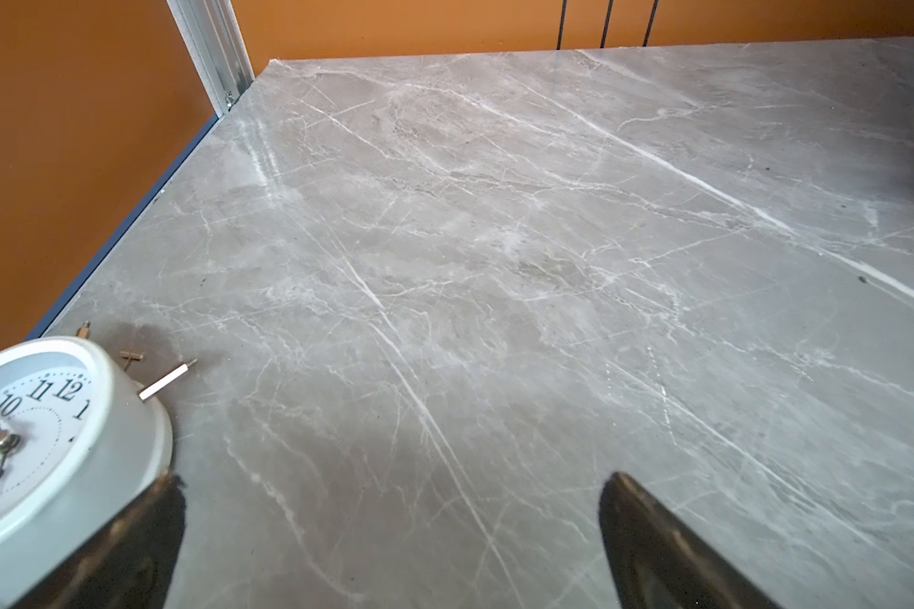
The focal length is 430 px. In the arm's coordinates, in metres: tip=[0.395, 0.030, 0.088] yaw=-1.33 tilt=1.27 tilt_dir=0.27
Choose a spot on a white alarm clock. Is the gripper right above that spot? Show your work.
White alarm clock: pixel (24, 454)
Where the gripper would land: (414, 585)
Error right in the image ≈ -0.137 m
Error up in the image ≈ 0.035 m
Image right, in the arm's axes = (cos(yaw), sin(yaw)) = (cos(-1.33), sin(-1.33)) = (0.238, -0.971)
Image up, in the arm's axes = (-sin(yaw), cos(yaw)) = (0.971, 0.238)
Move = error right × image right + error up × image up = -0.137 × (0.238, -0.971) + 0.035 × (0.971, 0.238) = (0.001, 0.141) m
Goal = tip + move = (0.395, 0.030) + (0.001, 0.141) = (0.396, 0.171) m
Length of the move = √(0.001² + 0.141²) = 0.141 m
Lined up (within 0.02 m)? 0.141 ≥ 0.02, so no
